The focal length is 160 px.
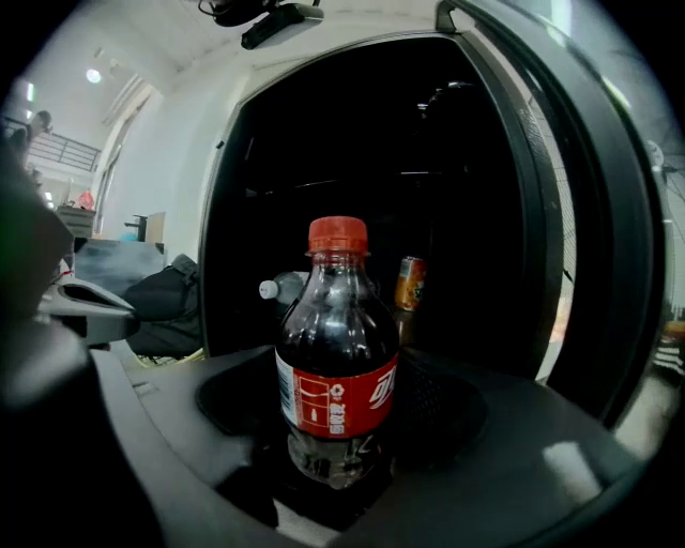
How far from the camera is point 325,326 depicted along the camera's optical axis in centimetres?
6.2

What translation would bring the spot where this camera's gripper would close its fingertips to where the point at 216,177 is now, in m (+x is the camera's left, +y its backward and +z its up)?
(0.173, -0.082, 0.188)

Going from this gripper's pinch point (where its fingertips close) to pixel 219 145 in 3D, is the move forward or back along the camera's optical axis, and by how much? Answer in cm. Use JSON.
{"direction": "forward", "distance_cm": 8.8}

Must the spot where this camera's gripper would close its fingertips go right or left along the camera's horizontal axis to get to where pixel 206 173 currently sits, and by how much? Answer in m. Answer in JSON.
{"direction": "left", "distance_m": 0.920}

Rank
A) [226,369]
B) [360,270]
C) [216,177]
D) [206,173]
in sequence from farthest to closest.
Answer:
[206,173] > [216,177] > [360,270] > [226,369]

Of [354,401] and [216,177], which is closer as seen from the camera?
[354,401]

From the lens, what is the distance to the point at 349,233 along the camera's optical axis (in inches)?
2.81

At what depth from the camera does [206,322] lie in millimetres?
197

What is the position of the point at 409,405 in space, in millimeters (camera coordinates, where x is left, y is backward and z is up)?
(-36, -62, -69)

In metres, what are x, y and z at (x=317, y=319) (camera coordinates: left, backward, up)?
(0.008, -0.065, -0.021)

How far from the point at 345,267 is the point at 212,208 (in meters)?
0.237

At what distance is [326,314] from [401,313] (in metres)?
0.315

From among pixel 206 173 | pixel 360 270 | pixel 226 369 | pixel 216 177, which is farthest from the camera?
pixel 206 173

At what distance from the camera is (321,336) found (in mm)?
60

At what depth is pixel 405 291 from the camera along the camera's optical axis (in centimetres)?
32.4

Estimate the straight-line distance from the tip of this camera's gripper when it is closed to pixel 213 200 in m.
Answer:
0.245

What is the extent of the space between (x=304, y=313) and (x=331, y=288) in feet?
0.054

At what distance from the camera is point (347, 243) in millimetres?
70

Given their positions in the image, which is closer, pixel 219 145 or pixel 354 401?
pixel 354 401

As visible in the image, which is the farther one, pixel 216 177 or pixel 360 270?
pixel 216 177

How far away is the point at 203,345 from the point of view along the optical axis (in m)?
0.200

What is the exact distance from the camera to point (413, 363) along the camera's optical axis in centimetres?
6.3

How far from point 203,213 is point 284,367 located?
0.848 ft

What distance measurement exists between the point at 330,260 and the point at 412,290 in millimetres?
294

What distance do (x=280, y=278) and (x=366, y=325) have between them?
258 mm

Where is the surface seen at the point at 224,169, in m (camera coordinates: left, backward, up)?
(0.173, -0.193, 0.150)

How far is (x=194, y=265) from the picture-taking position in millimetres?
529
